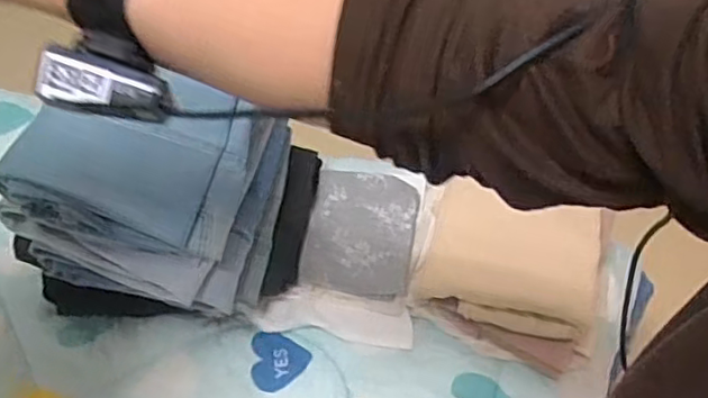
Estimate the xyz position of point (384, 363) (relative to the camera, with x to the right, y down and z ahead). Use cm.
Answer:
(4.3, 22.5, 90.2)

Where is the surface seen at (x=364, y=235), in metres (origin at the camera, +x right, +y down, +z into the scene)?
(0.016, 0.053, 0.968)

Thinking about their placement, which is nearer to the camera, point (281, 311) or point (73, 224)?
point (73, 224)

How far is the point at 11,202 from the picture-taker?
76.5 centimetres

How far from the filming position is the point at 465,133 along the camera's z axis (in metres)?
0.302

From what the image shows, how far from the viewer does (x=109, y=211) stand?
2.443 feet

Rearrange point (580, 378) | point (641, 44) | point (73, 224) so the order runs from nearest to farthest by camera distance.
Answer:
point (641, 44) → point (73, 224) → point (580, 378)

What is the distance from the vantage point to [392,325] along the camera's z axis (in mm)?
921

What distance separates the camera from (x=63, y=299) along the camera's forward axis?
965 millimetres

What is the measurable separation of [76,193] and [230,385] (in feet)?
1.102

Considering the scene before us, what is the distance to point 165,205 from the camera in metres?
0.768

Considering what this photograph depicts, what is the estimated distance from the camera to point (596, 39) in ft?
0.875

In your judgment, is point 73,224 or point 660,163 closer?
point 660,163

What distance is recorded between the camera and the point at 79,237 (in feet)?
2.578

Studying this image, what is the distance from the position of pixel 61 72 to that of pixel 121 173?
1.303 ft

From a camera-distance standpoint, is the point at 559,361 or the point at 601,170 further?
the point at 559,361

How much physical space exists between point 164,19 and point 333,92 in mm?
100

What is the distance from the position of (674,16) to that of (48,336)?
35.91 inches

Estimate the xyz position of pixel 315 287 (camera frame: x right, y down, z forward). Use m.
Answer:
(-0.055, 0.127, 0.958)

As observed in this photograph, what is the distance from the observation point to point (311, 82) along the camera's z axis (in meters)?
0.343

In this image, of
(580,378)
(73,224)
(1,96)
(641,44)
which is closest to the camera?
(641,44)

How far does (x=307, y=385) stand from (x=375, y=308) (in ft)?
0.460
